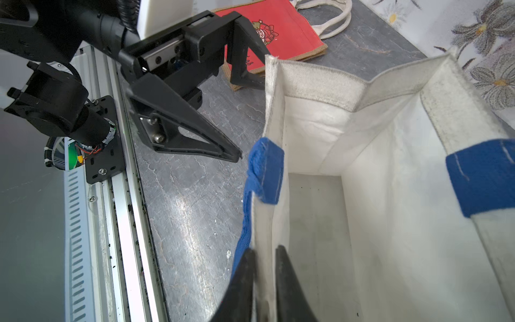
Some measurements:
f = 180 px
Prompt: How far is the canvas bag at [389, 144] from the end of the gripper fingers, in metres?
Response: 0.184 metres

